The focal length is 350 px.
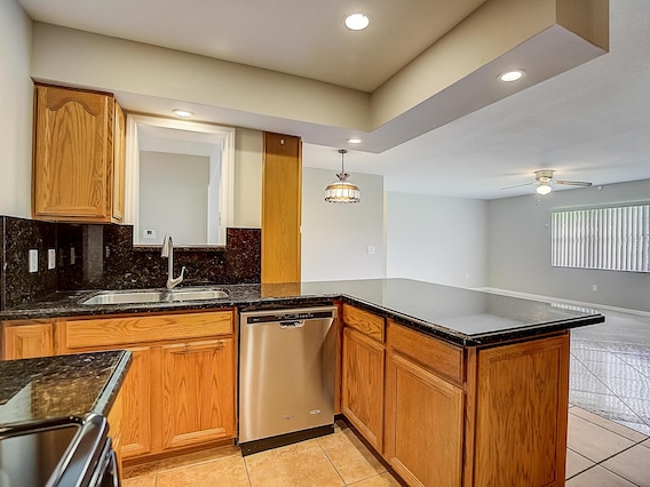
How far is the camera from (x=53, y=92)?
207 centimetres

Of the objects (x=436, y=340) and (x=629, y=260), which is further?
(x=629, y=260)

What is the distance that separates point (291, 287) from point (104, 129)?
5.13 ft

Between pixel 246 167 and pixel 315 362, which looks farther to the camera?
pixel 246 167

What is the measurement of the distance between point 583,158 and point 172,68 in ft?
16.6

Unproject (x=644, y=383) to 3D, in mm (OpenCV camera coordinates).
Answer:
(2889, 1266, 3042)

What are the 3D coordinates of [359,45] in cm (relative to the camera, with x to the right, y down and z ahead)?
(21, -121, 210)

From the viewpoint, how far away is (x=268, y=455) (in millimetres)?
2094

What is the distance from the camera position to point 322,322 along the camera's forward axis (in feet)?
7.37

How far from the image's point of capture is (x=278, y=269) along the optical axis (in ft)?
9.59

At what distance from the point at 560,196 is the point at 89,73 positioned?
8325mm

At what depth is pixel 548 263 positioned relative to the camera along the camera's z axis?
7.62m

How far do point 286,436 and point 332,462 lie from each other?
0.35 m

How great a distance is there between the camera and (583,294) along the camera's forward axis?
275 inches

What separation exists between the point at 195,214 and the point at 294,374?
1.45 m

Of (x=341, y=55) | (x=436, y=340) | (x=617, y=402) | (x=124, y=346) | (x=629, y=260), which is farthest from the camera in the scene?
(x=629, y=260)

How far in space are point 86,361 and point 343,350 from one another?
5.05ft

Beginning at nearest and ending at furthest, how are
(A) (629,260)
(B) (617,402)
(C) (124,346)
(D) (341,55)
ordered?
(C) (124,346) → (D) (341,55) → (B) (617,402) → (A) (629,260)

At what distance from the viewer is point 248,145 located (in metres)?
2.82

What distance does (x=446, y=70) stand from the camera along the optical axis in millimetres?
1947

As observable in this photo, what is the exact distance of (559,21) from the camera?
140cm

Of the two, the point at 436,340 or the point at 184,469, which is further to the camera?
the point at 184,469

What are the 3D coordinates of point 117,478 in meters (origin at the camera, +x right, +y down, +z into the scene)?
(-0.46, 0.53, 0.79)
